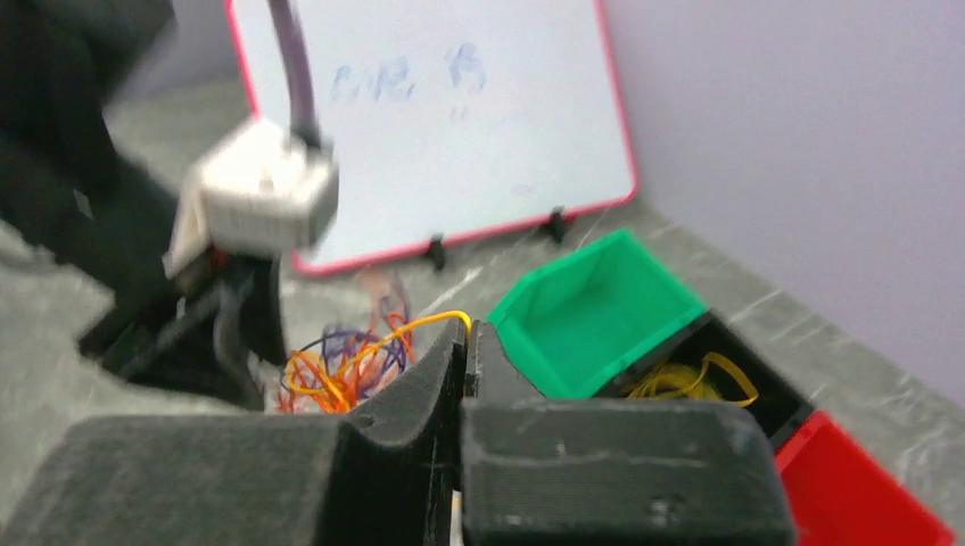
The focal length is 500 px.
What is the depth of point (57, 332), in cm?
43.4
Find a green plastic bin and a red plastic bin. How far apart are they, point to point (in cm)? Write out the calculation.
Green plastic bin: pixel (598, 306), depth ≈ 55.3 cm
Red plastic bin: pixel (856, 509), depth ≈ 41.4 cm
Gap across the image ≈ 25.0 cm
Depth gap = 55.3 - 41.4 = 13.9 cm
Distance = sqrt(gap across the image^2 + depth gap^2) = sqrt(25.0^2 + 13.9^2) = 28.6 cm
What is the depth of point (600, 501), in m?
0.030
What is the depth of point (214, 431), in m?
0.033
